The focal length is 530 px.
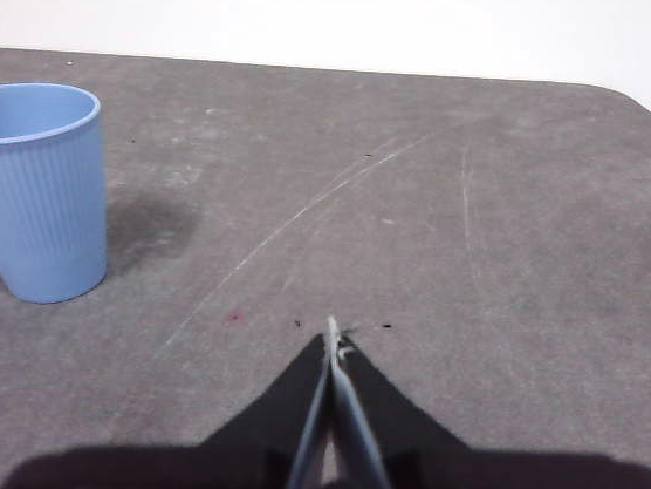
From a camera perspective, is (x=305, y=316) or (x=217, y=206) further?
(x=217, y=206)

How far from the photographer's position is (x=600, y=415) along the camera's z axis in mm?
262

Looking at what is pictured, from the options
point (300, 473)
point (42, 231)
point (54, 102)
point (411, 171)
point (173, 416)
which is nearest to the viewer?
point (300, 473)

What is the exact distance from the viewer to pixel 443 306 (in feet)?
1.061

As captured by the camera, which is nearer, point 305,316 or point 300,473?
point 300,473

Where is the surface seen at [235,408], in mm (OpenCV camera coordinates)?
(-43, 79, 254)

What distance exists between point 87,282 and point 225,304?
0.082 m

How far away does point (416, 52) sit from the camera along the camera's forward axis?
2.316 ft

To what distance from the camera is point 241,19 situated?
2.248 feet

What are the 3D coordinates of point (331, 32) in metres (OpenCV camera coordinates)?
(0.009, -0.278, 0.693)

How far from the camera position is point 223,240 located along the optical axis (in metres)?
0.370

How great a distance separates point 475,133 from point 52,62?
0.525 m

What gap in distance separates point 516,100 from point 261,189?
0.393 m

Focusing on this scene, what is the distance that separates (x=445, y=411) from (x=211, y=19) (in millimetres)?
602

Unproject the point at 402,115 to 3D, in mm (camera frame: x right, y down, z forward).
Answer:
(87, -146, 595)

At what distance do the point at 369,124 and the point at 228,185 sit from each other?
19.8 centimetres

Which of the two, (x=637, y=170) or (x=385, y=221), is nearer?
(x=385, y=221)

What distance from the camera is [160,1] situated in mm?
674

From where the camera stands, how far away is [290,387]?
98mm

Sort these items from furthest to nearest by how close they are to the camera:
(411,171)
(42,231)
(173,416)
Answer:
(411,171) → (42,231) → (173,416)

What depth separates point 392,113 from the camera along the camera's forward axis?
59.7 cm

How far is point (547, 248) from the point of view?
0.384 meters

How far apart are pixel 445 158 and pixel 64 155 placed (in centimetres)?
34.3
